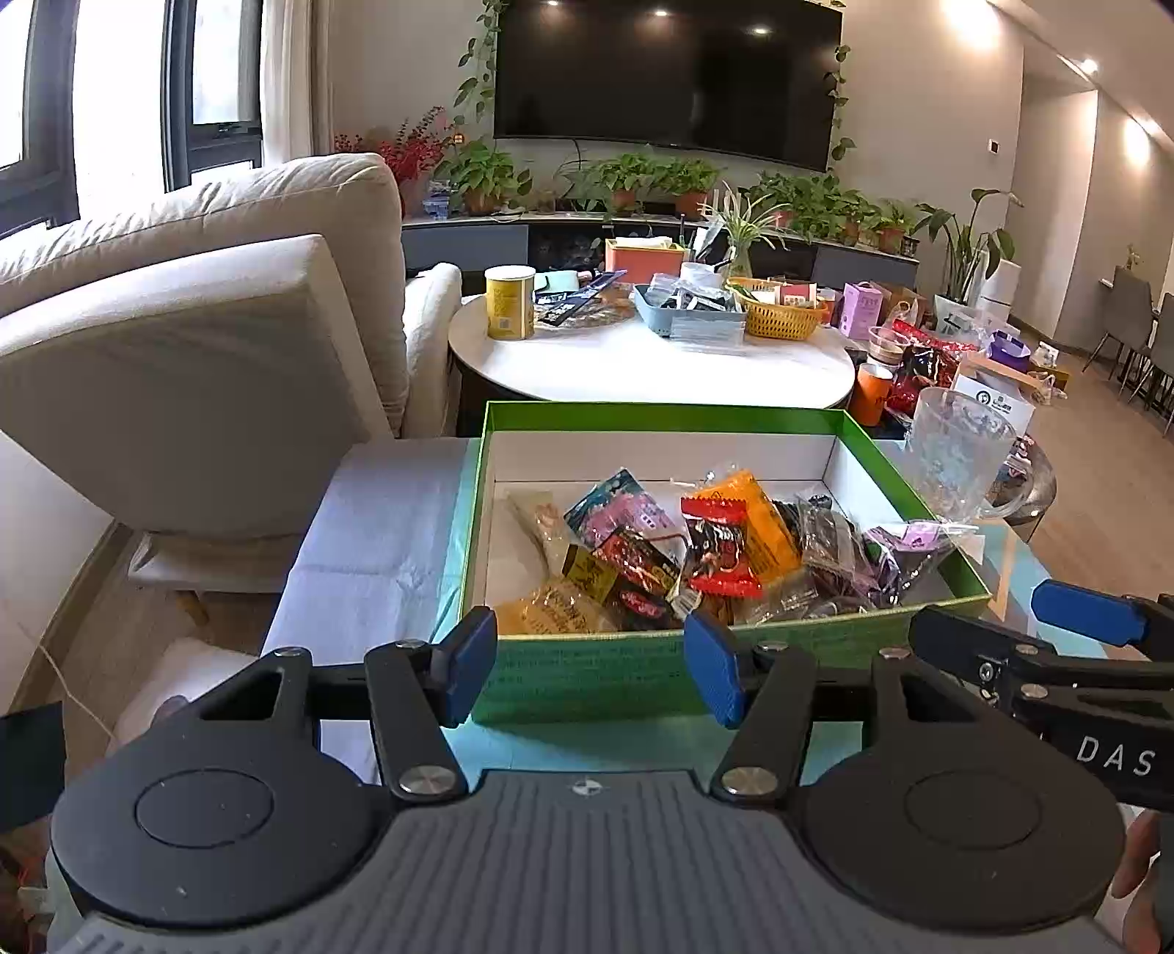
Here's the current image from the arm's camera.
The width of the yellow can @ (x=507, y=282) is 3.1 inches.
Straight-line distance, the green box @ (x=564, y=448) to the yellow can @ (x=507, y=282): 22.3 inches.
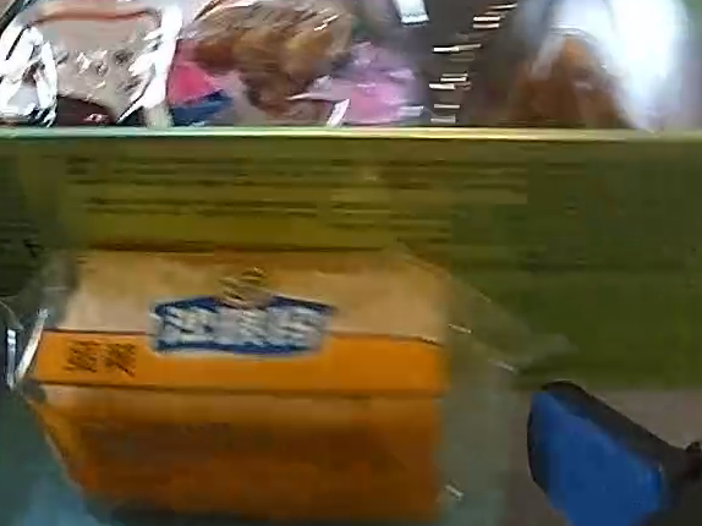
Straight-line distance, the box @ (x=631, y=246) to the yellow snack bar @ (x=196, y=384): 3.2 inches.
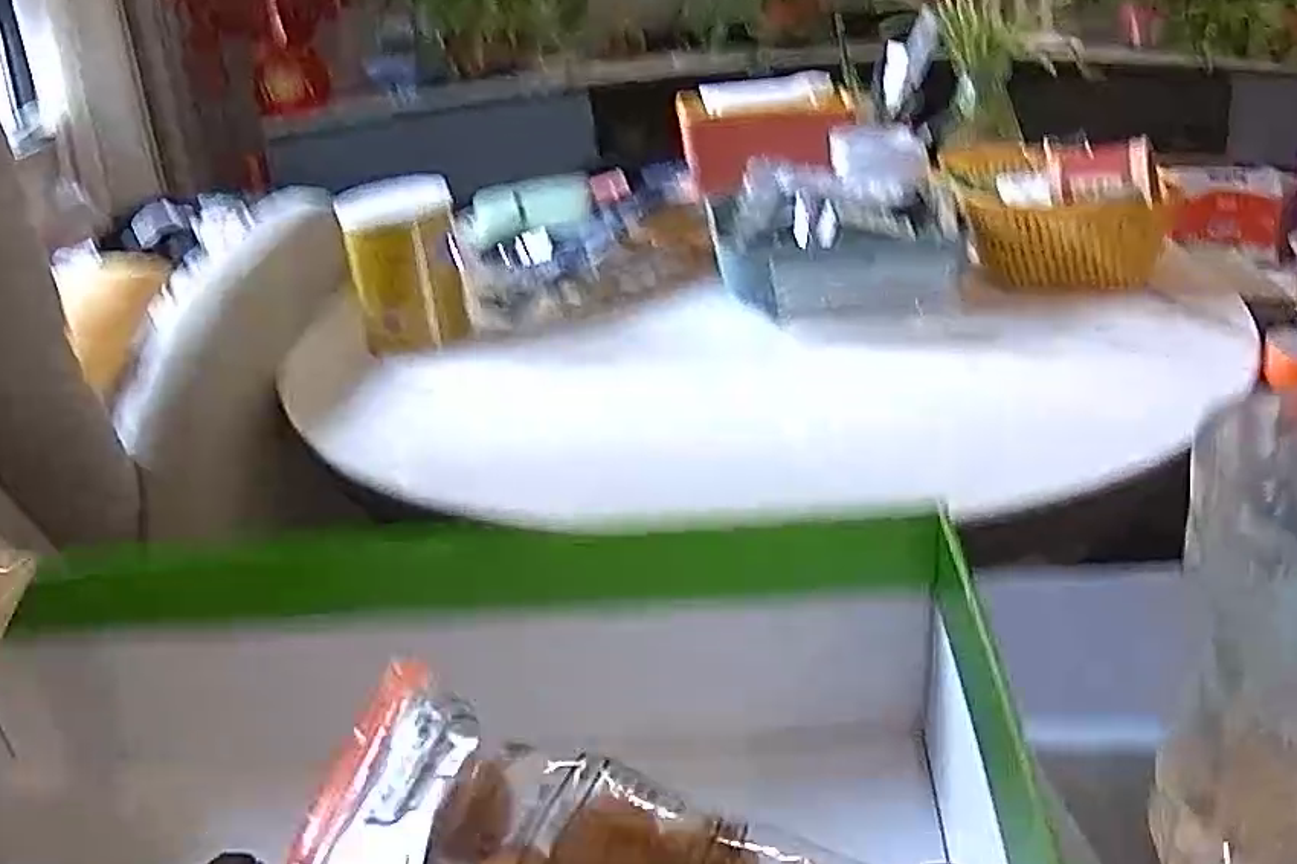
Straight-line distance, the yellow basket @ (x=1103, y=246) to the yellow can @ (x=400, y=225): 20.7 inches.
